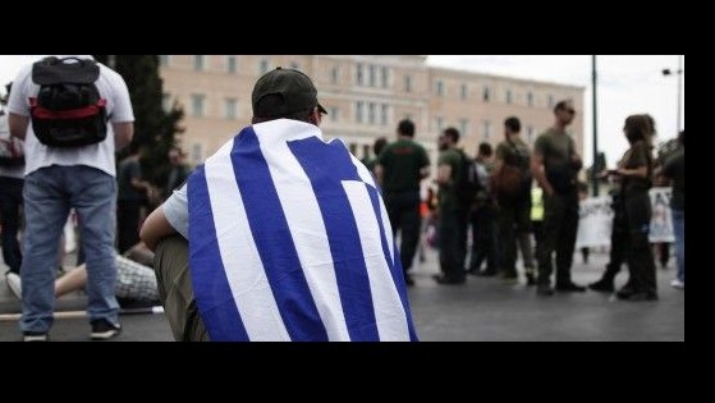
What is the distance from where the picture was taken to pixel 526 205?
38.3ft

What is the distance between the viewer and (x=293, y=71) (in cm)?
298

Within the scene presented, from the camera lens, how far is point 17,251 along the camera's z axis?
9316 mm

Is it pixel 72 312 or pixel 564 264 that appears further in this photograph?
pixel 564 264

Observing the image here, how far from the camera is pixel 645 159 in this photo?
9695mm

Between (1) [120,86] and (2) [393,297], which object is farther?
(1) [120,86]

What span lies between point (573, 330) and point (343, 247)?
4945 mm

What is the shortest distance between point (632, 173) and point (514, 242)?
2.58m

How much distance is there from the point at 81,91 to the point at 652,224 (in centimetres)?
1024

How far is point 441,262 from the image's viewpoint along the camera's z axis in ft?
39.3

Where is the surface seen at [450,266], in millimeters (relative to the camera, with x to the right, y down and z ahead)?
(1098, 767, 11822)

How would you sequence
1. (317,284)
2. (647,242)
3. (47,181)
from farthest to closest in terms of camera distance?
(647,242), (47,181), (317,284)

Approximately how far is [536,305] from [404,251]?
2184mm

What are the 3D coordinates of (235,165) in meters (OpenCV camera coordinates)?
(-0.34, -0.10, 2.75)

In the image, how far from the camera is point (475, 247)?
537 inches

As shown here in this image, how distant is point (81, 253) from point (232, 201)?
22.9ft

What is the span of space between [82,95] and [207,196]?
2.99 m

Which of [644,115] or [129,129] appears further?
[644,115]

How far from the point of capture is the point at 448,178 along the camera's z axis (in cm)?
1200

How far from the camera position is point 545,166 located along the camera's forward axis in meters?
10.2

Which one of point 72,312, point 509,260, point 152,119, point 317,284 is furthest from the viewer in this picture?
point 152,119

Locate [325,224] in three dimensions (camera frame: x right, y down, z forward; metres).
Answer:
(-0.08, 0.06, 2.65)

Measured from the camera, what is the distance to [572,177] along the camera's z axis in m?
10.2
